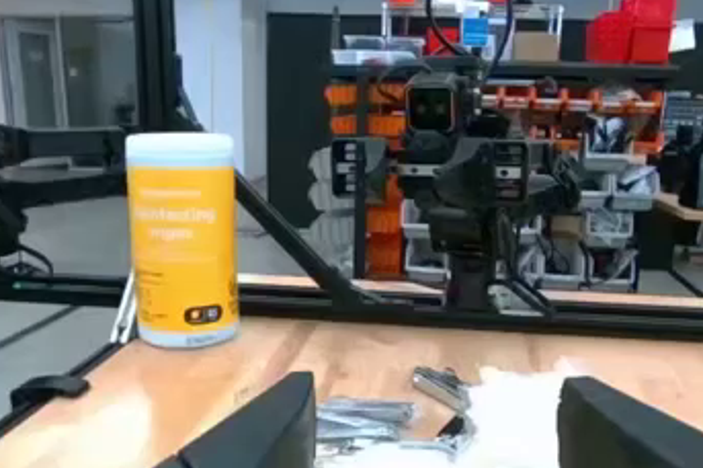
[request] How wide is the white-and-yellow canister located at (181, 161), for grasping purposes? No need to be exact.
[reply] ~10 centimeters
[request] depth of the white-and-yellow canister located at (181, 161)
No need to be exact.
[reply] ~64 centimeters
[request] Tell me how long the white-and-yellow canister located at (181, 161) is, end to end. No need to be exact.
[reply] ~22 centimeters
